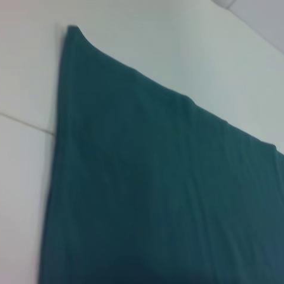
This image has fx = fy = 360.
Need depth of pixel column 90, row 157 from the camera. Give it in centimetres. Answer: 31.5 centimetres
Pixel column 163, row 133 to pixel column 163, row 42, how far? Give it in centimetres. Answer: 19.5 centimetres
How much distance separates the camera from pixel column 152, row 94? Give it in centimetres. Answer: 43.9 centimetres
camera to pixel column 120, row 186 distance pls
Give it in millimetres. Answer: 320 millimetres
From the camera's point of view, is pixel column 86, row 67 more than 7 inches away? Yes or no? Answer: yes
